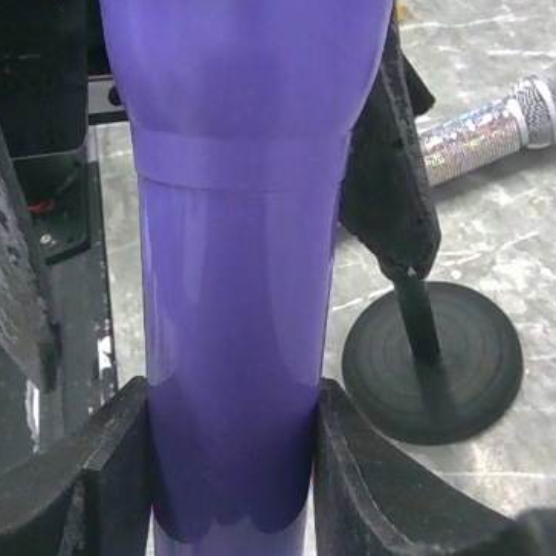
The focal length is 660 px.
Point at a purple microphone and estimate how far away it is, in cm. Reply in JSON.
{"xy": [245, 28], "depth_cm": 8.6}
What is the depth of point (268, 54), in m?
0.09
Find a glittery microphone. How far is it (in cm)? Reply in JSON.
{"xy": [529, 119], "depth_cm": 45.3}
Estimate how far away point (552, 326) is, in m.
0.41
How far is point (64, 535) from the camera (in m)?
0.07
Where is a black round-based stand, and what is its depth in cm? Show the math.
Pixel: (434, 387)
Edges: (371, 306), (496, 421)
Span in pixels = √((496 − 371)² + (421 − 306)²) = 170 px
Physical span ≈ 10.7 cm
Distance from the camera = focal length × physical span / span in pixels = 660 × 10.7 / 170 = 41.5 cm
